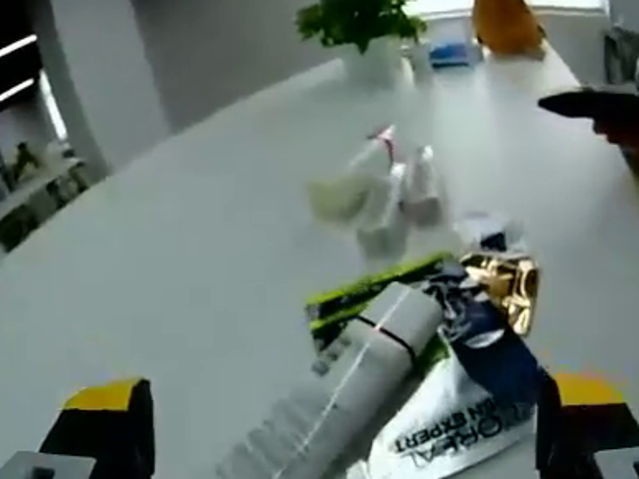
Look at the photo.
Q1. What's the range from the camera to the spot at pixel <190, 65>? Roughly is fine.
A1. Approx. 300 cm.

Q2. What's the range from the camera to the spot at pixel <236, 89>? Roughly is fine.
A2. Approx. 294 cm.

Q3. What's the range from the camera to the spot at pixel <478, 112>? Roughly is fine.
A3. Approx. 51 cm.

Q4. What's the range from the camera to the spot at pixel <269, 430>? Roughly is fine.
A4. Approx. 16 cm.

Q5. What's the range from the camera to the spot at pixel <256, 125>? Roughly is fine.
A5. Approx. 81 cm.

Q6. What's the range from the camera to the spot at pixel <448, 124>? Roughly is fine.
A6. Approx. 50 cm.

